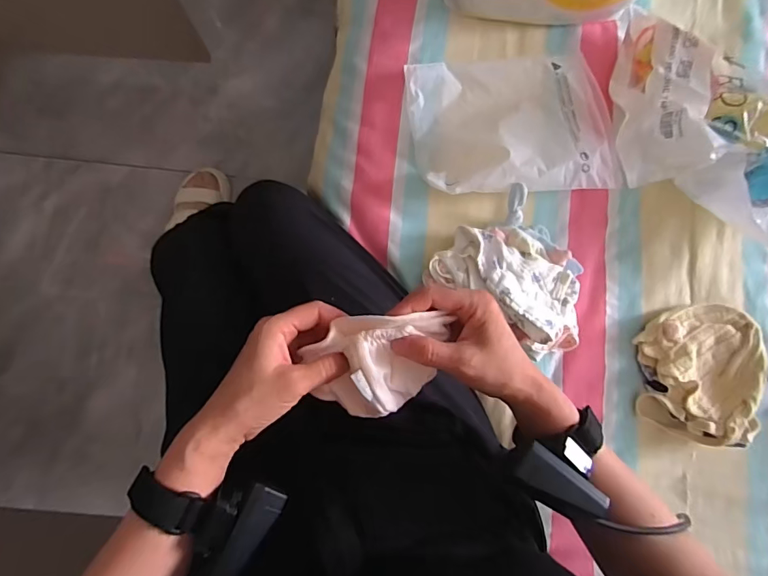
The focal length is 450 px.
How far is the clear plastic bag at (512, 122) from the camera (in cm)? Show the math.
Endpoints: (411, 134), (610, 120)
Real span ≈ 25.1 cm
Span in pixels = sqrt((610 - 411)^2 + (134 - 120)^2) = 199 px
Depth = focal length * real span / span in pixels = 450 * 25.1 / 199 = 56.8 cm
